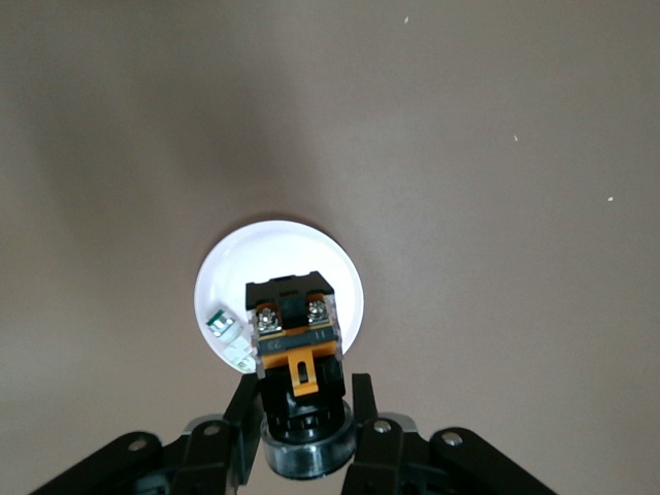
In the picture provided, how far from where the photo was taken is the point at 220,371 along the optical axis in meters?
0.472

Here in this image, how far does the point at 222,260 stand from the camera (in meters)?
0.439

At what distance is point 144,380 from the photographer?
472mm

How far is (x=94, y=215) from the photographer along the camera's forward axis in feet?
1.428

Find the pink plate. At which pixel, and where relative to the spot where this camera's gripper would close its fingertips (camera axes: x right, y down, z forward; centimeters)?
[330,260], offset (0.9, -4.7, 27.9)

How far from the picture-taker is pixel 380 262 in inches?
17.77

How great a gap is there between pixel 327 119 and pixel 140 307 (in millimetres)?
299

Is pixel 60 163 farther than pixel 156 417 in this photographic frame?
No

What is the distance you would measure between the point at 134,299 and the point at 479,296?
1.298 feet

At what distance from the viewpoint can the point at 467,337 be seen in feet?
1.540

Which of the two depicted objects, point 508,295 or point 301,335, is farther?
point 508,295

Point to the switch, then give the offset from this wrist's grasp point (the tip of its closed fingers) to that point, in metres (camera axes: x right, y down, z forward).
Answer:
[295,335], offset (-0.001, -0.031, -0.032)

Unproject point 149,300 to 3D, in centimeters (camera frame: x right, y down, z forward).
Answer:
(-21.0, 5.9, 45.4)

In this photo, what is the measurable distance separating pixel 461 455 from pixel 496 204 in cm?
38.5

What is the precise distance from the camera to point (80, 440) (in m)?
0.485

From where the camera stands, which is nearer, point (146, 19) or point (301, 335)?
point (301, 335)

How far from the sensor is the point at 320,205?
43.8 centimetres

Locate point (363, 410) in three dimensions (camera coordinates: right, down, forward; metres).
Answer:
(0.010, 0.052, 0.128)

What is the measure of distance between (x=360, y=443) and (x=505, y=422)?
1.519 feet
